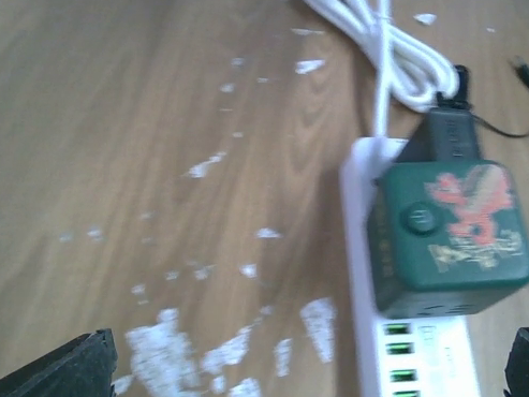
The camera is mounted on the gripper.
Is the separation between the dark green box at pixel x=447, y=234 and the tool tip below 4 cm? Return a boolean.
false
